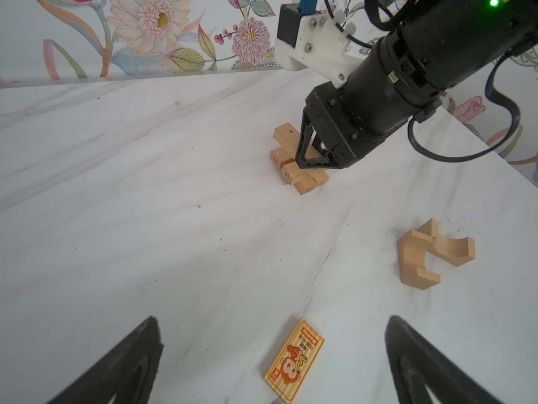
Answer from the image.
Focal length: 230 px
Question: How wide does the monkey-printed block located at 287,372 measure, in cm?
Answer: The monkey-printed block located at 287,372: about 2.8 cm.

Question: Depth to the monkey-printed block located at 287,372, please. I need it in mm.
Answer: 203 mm or so.

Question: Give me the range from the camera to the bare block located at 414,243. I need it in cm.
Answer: 29.7 cm from the camera.

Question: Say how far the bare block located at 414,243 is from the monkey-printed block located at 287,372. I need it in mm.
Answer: Best guess: 214 mm.

